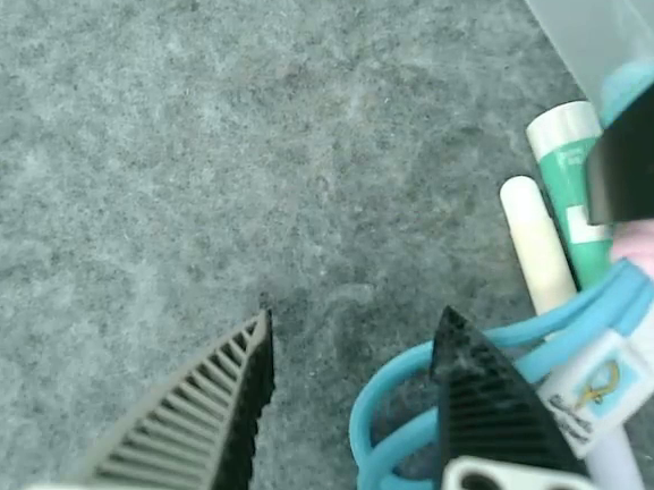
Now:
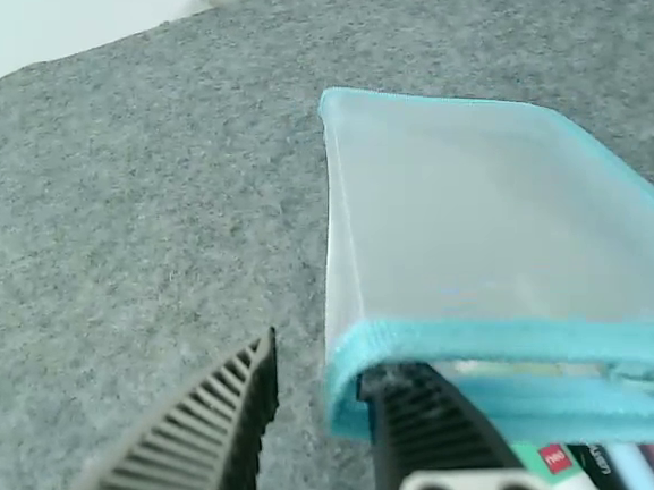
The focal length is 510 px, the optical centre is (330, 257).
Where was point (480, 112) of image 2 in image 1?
out of view
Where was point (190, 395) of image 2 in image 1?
on the gripper
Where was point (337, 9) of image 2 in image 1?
out of view
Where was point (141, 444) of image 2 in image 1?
on the gripper
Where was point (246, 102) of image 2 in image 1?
out of view
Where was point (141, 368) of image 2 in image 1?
[110, 57]
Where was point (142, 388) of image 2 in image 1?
[110, 83]
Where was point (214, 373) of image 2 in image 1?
on the gripper
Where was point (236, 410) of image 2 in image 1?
on the gripper
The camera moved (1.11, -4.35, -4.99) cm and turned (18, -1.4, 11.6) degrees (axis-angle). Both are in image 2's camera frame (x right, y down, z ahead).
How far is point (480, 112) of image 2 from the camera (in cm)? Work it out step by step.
Same point in image 1: out of view, so can't triangulate
Depth by eye ≈ 26.5 cm
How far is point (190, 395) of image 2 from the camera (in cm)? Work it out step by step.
Same point in image 1: it moves with the camera, so can't triangulate
Depth by eye ≈ 10.0 cm
